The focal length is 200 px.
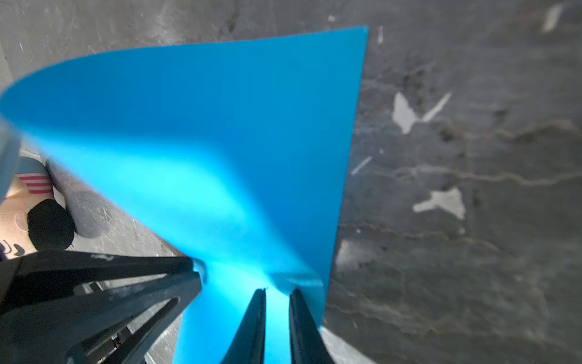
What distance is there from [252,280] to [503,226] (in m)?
0.098

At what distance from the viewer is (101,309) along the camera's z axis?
3.66 inches

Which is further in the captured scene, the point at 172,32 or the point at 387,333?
the point at 172,32

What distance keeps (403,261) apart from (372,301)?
0.068 ft

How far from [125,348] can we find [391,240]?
0.478 ft

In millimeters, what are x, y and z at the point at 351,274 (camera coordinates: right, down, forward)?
(27, 32, 76)

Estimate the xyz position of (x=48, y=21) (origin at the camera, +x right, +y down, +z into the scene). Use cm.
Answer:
(-20.1, -13.3, 17.8)

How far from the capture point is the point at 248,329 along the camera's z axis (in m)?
0.069

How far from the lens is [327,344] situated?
92 mm

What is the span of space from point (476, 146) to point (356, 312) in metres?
0.065

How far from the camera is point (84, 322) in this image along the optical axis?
0.285 ft

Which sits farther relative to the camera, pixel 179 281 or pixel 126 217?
pixel 126 217

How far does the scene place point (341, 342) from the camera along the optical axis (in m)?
0.087

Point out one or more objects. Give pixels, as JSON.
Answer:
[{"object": "sheet", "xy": [220, 142]}]

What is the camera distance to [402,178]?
5.8 centimetres

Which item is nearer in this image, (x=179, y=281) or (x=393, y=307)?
(x=393, y=307)

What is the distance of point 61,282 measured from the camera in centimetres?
10.4

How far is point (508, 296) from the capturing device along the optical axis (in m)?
0.052
